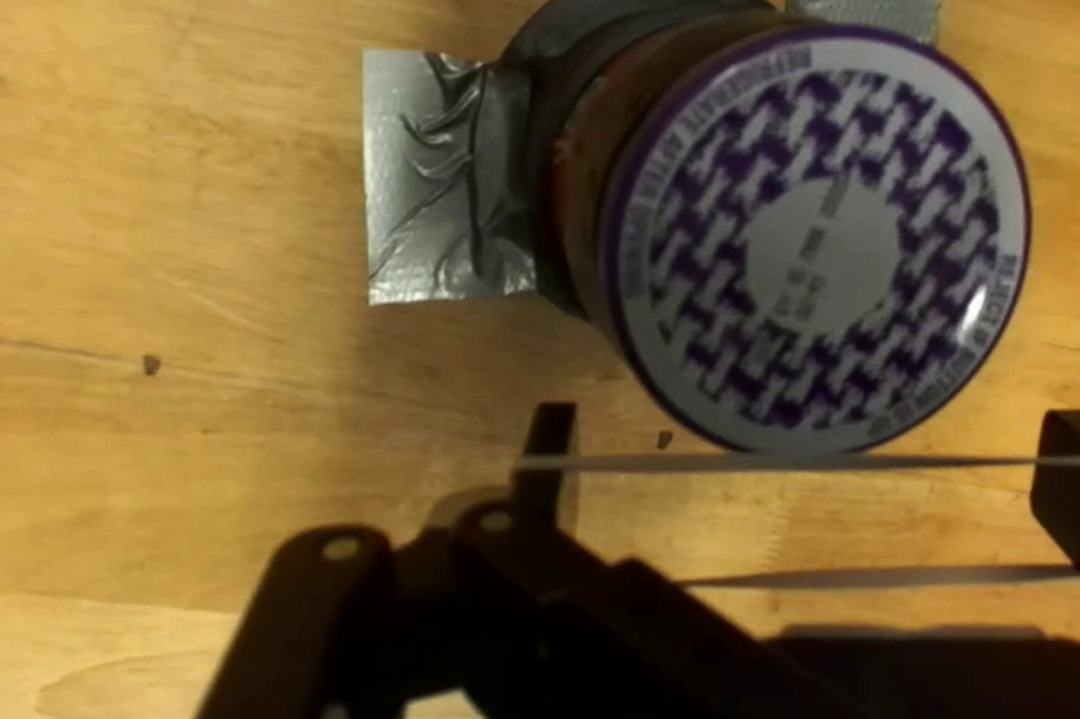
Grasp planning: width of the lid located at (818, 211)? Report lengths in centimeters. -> About 6.7 centimeters, judging by the image.
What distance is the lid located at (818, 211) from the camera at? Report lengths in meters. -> 0.130 meters.
